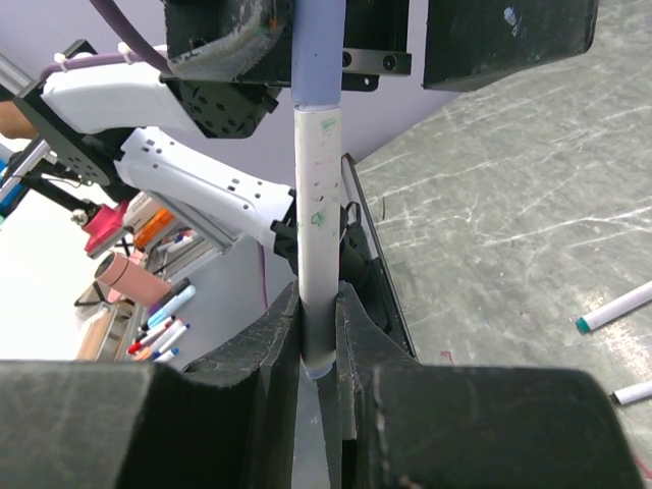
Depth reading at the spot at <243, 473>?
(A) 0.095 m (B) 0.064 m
B
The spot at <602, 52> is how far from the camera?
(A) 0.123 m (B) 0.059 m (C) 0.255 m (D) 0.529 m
D
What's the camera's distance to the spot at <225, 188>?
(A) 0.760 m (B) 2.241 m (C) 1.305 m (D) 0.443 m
D
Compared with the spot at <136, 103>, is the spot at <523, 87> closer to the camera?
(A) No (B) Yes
A
